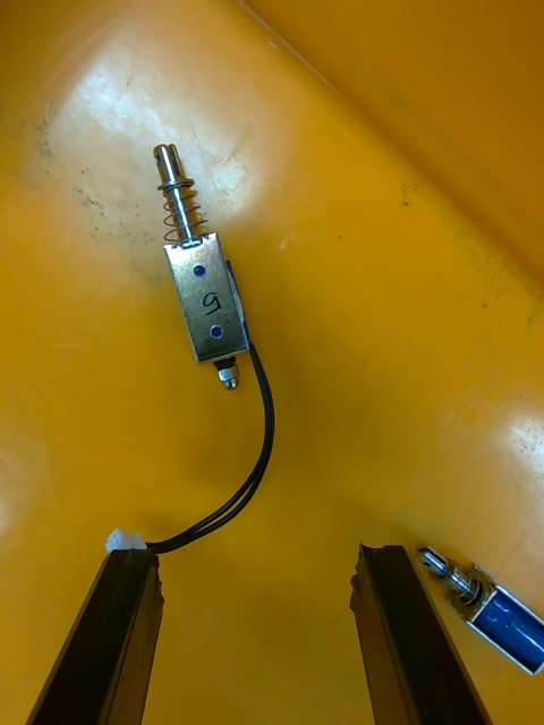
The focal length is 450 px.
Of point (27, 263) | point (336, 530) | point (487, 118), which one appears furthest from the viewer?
point (336, 530)

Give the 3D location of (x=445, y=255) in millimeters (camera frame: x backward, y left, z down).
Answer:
(-127, -53, -28)

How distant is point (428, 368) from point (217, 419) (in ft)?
0.211

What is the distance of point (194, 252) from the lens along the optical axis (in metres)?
0.106

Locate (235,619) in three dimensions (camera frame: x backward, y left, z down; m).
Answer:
(-0.140, 0.008, 0.085)

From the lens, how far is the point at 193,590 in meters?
0.137

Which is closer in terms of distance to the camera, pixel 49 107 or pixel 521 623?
pixel 49 107

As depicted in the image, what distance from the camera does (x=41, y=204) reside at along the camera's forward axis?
115 mm

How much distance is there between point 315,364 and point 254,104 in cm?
7.2

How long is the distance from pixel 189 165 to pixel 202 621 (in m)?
0.136

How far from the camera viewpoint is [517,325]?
0.132 m

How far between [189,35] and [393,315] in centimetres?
9.1

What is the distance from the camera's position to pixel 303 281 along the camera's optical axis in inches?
4.91

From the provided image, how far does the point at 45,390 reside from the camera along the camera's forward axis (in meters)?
0.123

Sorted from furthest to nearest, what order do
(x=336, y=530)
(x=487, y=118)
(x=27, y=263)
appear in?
(x=336, y=530), (x=27, y=263), (x=487, y=118)

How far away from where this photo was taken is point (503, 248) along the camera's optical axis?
127 mm

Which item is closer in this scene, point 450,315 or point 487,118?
point 487,118

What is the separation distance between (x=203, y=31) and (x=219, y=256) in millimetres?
59

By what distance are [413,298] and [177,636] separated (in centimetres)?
12.7

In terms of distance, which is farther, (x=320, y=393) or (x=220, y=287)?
(x=320, y=393)

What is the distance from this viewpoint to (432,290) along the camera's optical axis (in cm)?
12.8

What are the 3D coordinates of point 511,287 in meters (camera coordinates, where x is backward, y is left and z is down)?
(-0.130, -0.074, -0.019)

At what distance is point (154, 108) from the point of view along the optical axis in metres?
0.114
